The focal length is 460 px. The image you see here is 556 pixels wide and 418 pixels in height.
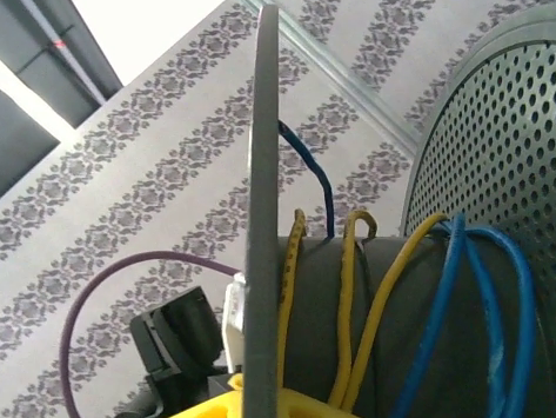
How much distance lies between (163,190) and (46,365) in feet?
1.252

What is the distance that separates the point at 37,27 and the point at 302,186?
2751mm

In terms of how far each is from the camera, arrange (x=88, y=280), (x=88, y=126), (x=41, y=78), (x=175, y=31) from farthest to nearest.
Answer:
(x=41, y=78) → (x=175, y=31) → (x=88, y=126) → (x=88, y=280)

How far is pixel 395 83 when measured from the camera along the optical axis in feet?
2.714

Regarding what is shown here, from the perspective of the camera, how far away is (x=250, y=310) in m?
0.066

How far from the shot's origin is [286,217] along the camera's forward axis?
0.871 m

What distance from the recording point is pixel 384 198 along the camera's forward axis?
0.889 meters

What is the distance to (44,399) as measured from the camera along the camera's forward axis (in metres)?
0.778

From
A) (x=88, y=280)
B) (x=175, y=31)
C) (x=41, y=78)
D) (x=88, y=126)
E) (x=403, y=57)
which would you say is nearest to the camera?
(x=403, y=57)

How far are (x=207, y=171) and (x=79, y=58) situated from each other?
111.21 inches

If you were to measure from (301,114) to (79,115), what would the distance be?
3.332 m

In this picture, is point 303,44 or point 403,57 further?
point 303,44

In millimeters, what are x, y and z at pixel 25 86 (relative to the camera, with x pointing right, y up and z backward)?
(-1270, 615, -2289)

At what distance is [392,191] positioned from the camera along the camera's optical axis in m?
0.892

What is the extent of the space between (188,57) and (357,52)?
1.071 ft

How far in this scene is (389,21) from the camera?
2.387ft

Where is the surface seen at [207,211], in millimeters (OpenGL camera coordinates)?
(-132, -5, -864)

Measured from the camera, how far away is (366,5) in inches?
29.12

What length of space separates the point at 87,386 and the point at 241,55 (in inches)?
26.95

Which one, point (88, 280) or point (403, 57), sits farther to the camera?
point (88, 280)

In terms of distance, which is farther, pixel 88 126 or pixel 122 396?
pixel 88 126

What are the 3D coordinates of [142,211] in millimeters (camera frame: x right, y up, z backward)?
(-253, -5, -856)

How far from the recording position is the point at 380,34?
0.766 m
